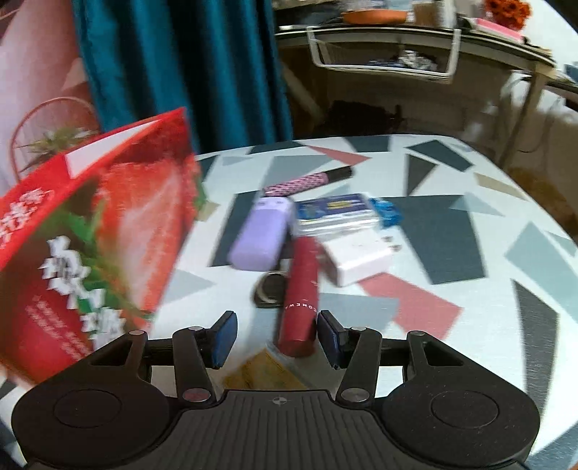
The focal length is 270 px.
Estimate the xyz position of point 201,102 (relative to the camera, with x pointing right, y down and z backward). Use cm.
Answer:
(-16.7, -33.5, -52.0)

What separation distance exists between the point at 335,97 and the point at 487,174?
2.981 ft

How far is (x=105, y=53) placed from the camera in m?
0.365

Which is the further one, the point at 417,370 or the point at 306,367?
the point at 306,367

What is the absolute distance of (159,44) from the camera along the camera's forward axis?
15.17 inches

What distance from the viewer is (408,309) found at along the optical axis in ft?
0.595

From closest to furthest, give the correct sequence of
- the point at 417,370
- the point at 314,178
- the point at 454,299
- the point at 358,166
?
the point at 417,370, the point at 454,299, the point at 314,178, the point at 358,166

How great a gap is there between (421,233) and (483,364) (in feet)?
0.484

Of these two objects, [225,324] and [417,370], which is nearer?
[417,370]

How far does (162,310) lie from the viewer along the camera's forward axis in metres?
0.215

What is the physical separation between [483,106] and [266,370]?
117.2 centimetres

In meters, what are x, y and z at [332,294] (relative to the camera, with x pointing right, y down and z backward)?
(0.044, 0.033, -0.205)

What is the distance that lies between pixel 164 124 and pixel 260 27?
0.508m

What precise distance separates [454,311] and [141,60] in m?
0.634

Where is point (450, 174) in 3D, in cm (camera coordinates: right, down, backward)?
(26.3, -11.8, -33.5)

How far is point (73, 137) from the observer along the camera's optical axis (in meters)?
0.772

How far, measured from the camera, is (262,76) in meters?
0.567

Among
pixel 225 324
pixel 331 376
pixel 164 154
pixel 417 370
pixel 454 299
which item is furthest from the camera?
pixel 164 154

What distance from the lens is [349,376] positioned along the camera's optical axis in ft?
0.212

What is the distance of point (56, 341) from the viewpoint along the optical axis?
101mm

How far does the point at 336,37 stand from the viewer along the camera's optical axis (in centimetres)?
48.7

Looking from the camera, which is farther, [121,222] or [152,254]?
[152,254]
